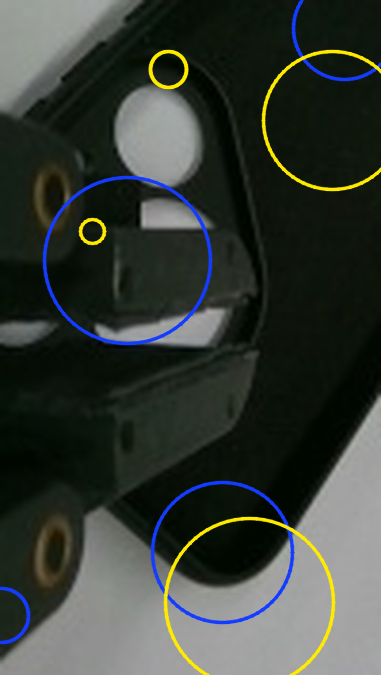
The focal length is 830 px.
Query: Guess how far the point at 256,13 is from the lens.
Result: 14.5cm
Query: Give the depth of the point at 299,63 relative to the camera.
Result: 15.0cm
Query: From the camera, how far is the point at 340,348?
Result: 15.8cm
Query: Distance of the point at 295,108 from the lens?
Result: 15.1cm
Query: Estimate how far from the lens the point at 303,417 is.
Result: 15.5cm
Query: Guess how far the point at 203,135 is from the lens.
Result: 14.2cm
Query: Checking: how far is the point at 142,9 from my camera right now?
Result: 13.3cm
